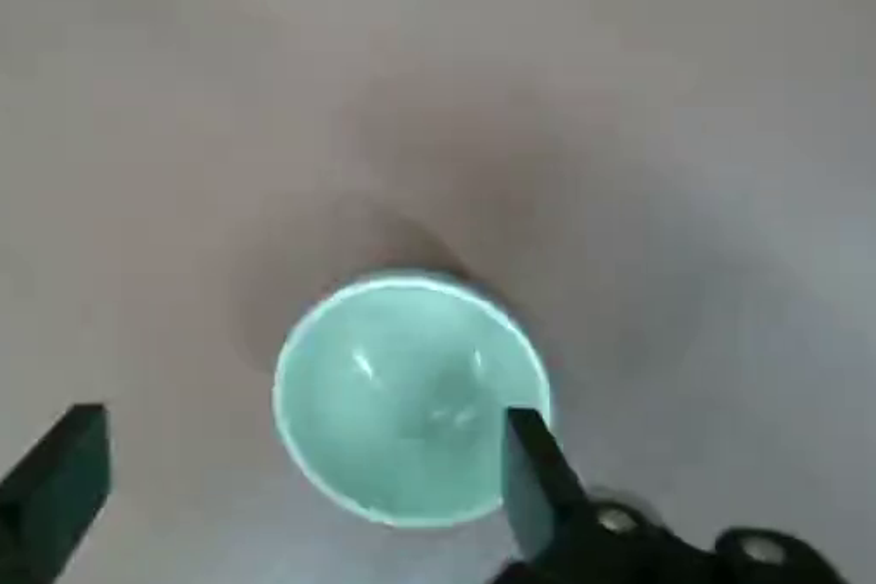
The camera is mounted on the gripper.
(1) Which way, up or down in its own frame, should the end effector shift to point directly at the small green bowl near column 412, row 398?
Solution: Down.
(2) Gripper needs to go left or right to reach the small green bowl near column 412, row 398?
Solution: Right.
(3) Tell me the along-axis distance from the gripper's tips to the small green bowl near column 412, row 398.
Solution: 18.6cm.
